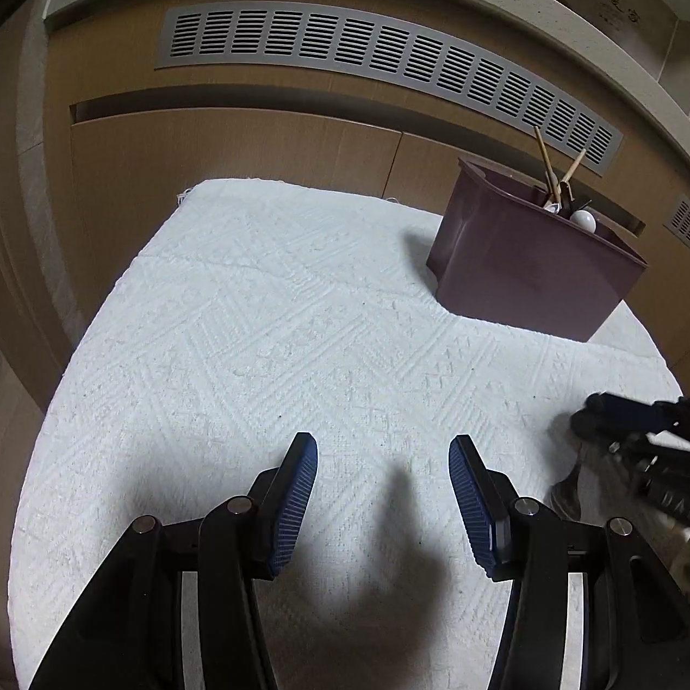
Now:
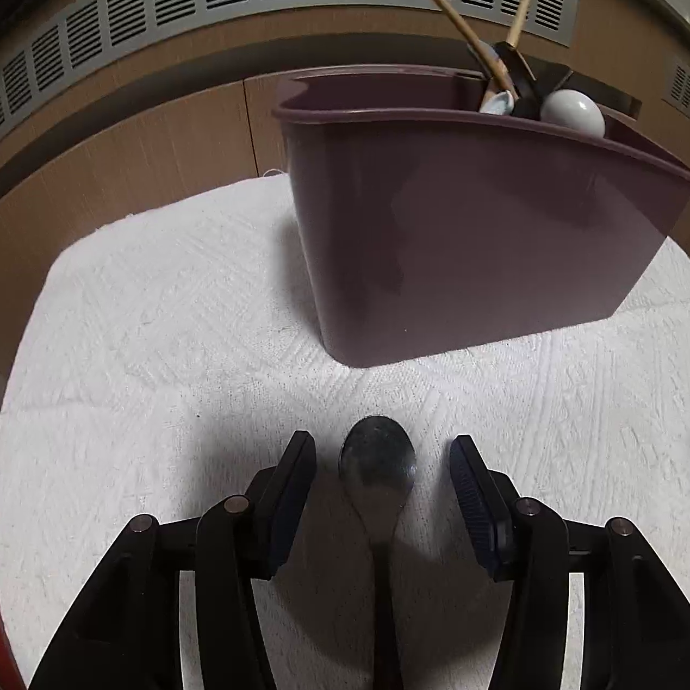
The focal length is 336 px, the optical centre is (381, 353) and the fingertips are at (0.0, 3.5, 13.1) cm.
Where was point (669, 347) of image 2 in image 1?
[621, 370]
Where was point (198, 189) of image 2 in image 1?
[340, 188]
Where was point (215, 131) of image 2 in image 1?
[368, 156]
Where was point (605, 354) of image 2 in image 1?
[579, 357]
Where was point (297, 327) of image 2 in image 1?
[421, 285]
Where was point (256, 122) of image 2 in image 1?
[397, 165]
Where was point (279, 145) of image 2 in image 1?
[405, 186]
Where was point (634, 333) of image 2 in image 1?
[598, 354]
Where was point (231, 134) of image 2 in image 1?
[378, 164]
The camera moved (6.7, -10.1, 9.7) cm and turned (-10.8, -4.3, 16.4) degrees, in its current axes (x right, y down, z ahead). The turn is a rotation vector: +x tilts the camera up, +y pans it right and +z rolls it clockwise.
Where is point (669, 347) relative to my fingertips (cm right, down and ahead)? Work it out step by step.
In image 1: (621, 370)
Lens distortion: too large to triangulate
Depth by eye ≈ 15.8 cm
Right of the camera ≈ 18.8 cm
Down from the camera ≈ -0.4 cm
From the fingertips = (right, down, depth) − fingertips = (18.8, -0.4, 15.8) − (0.0, 3.5, 13.1) = (18.8, -3.9, 2.7) cm
Between the fingers? no
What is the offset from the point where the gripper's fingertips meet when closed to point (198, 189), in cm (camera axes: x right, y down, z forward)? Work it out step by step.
In image 1: (340, 188)
Lens distortion: too large to triangulate
Depth by eye ≈ 22.1 cm
Right of the camera ≈ -15.0 cm
Down from the camera ≈ -13.5 cm
From the fingertips = (right, down, depth) − fingertips = (-15.0, -13.5, 22.1) − (0.0, 3.5, 13.1) = (-15.0, -17.0, 9.0) cm
Between the fingers? no
